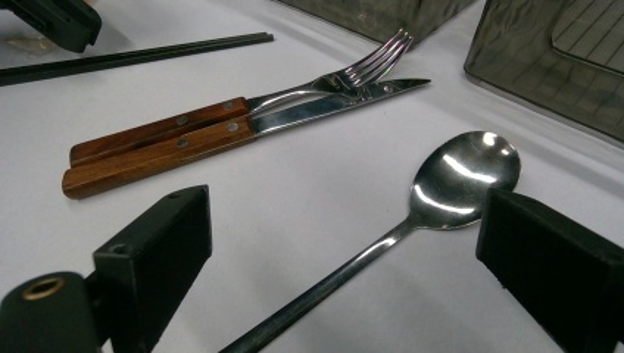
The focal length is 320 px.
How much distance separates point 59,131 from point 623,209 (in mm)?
295

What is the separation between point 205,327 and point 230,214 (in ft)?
0.161

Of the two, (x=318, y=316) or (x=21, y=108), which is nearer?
(x=318, y=316)

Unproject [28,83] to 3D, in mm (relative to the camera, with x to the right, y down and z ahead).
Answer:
(-204, -69, 229)

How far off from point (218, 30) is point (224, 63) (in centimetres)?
4.8

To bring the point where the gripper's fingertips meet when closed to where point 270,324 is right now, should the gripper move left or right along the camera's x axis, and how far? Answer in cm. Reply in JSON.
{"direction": "left", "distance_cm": 2.4}

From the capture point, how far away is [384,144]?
0.165m

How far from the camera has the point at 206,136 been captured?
0.167 meters

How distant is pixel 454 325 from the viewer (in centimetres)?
11.3

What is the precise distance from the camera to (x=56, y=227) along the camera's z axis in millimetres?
153

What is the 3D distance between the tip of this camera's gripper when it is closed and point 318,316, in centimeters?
4.5

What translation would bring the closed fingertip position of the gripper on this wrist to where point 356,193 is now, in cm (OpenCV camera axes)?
(1.2, -0.1, 3.7)

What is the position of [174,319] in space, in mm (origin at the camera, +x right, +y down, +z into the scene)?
(-52, 54, 121)

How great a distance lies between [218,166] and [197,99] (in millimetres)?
60

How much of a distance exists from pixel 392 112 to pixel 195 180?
112 mm

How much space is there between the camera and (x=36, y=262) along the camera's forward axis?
0.468 ft

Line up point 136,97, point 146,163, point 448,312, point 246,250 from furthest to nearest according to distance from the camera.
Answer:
point 136,97 > point 146,163 > point 246,250 > point 448,312

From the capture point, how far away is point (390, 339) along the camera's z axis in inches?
4.42

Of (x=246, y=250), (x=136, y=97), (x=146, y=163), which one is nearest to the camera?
(x=246, y=250)

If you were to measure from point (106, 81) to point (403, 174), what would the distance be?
0.690ft

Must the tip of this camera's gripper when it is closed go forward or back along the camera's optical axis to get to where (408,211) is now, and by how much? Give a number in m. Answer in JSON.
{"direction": "forward", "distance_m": 0.029}

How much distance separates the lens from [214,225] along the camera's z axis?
0.473 ft

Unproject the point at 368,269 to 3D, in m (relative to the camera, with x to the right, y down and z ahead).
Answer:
(0.023, 0.037, 0.128)

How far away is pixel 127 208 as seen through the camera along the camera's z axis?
156mm

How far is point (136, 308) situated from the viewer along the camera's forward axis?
0.055 m
